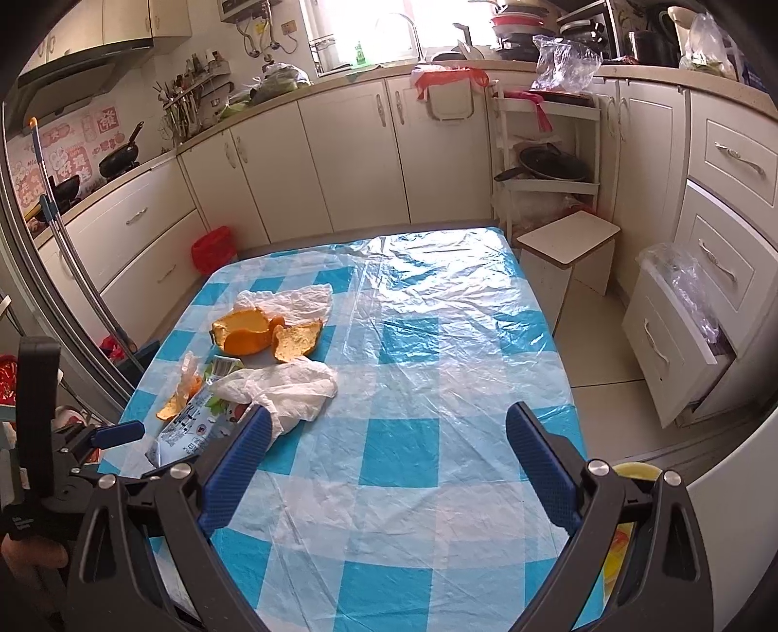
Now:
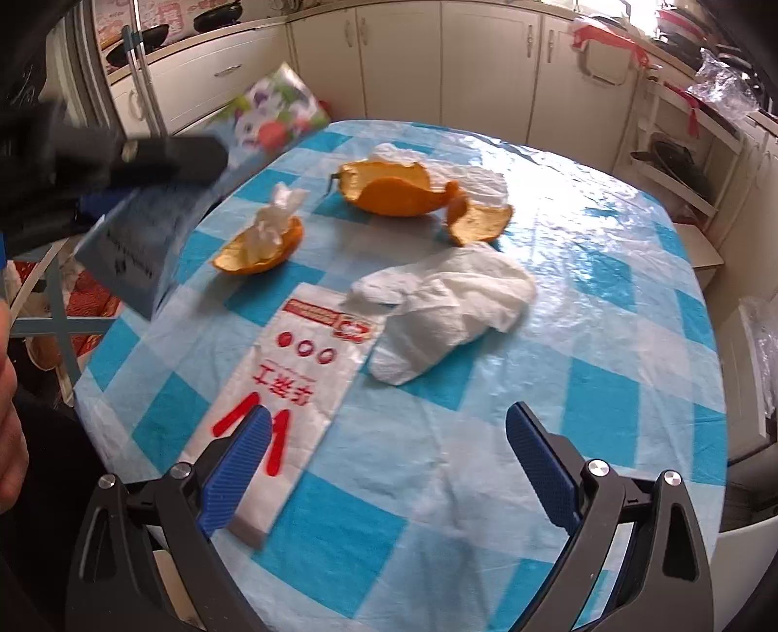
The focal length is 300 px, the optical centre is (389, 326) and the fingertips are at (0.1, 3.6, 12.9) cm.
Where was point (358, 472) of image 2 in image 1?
[243, 520]
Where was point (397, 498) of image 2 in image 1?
[264, 531]
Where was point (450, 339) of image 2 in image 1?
[274, 434]
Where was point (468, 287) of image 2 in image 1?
[282, 397]
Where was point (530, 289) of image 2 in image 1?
[331, 385]
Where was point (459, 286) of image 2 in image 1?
[277, 397]
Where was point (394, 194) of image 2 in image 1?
[241, 341]
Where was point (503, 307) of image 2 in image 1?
[308, 404]
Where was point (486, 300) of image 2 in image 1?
[295, 403]
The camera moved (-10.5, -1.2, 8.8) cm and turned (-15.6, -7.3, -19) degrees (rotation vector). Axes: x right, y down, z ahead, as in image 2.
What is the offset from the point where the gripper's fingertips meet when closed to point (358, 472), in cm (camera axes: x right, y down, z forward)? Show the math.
Same point in image 1: (243, 520)
Lens distortion: too large to triangulate
Depth ≈ 12.4 cm
Right of the camera ≈ -1.4 cm
Down from the camera ≈ 6.7 cm
Offset = (right, down, depth) - fingertips = (-1.4, 6.7, 12.4) - (0.1, 3.6, 12.9) = (-1.5, 3.1, -0.5) cm
Would the fingertips close on that exact spot? no
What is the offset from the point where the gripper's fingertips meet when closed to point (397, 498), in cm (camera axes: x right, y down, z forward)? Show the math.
Same point in image 1: (264, 531)
Lens distortion: too large to triangulate
Depth ≈ 11.6 cm
Right of the camera ≈ 0.4 cm
Down from the camera ≈ 7.6 cm
Offset = (right, down, depth) - fingertips = (0.4, 7.6, 11.6) - (0.1, 3.6, 12.9) = (0.3, 4.0, -1.3) cm
Would the fingertips close on that exact spot? no
